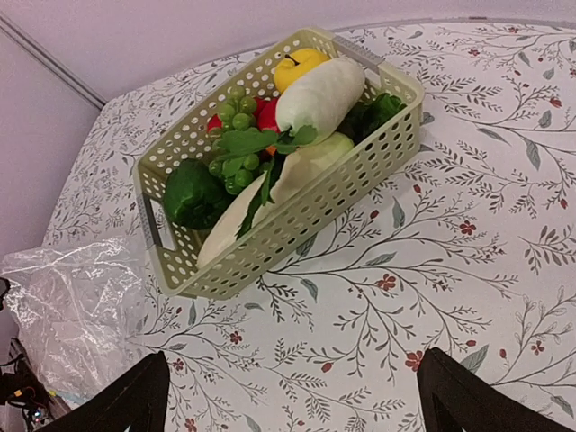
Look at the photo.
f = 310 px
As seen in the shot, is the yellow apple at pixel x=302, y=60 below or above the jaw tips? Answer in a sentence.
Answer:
The yellow apple at pixel x=302, y=60 appears above the jaw tips in the shot.
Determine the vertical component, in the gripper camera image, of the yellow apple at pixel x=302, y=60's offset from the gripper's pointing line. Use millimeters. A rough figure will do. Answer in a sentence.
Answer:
In the tool frame, the up-or-down offset from the tool line to the yellow apple at pixel x=302, y=60 is 110 millimetres up.
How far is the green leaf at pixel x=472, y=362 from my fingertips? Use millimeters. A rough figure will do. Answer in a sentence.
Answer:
From the end effector fingertips to the green leaf at pixel x=472, y=362 it is 198 millimetres.
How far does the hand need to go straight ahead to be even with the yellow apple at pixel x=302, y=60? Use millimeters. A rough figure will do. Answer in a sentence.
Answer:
The along-axis distance from the fingertips to the yellow apple at pixel x=302, y=60 works out to 309 millimetres.
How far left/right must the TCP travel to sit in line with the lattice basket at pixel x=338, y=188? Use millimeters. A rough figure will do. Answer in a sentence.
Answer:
To line the gripper up with the lattice basket at pixel x=338, y=188, it needs to move 43 millimetres right.
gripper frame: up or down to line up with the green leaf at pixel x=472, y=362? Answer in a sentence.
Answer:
For pointing at the green leaf at pixel x=472, y=362, the required vertical shift in the gripper's frame is down.
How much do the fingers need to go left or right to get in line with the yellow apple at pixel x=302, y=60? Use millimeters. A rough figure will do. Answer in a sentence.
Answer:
Measured left/right from the fingertips, the yellow apple at pixel x=302, y=60 sits 16 millimetres right.
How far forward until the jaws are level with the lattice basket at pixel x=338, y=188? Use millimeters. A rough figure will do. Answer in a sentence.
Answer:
Moving straight along its axis, the tool tip reaches the level of the lattice basket at pixel x=338, y=188 after 188 millimetres.
